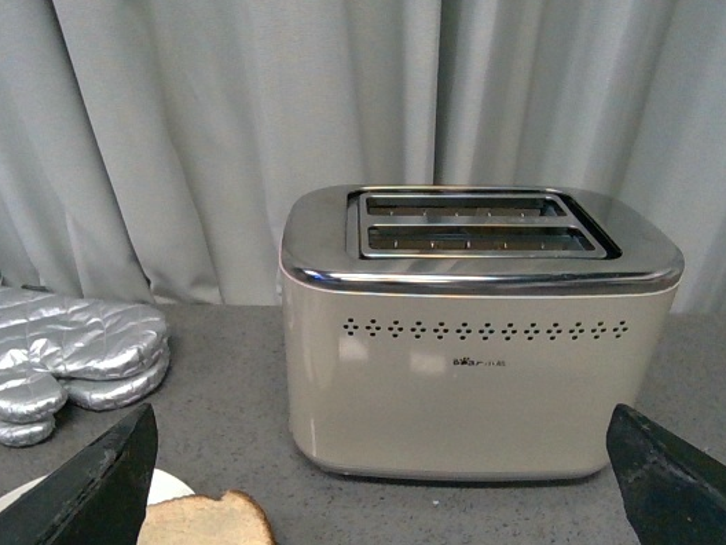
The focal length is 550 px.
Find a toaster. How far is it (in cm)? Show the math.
Pixel: (470, 329)
Opposite edges: (285, 333), (659, 333)
Apparent size = 659 - 285 = 374 px
True size ≈ 23.7 cm
Distance from the camera = focal length × true size / apparent size = 550 × 23.7 / 374 = 34.9 cm
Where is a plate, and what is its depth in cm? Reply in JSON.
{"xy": [165, 487], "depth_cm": 39.6}
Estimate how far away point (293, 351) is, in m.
0.372
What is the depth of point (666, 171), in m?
0.561
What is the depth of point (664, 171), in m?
0.563
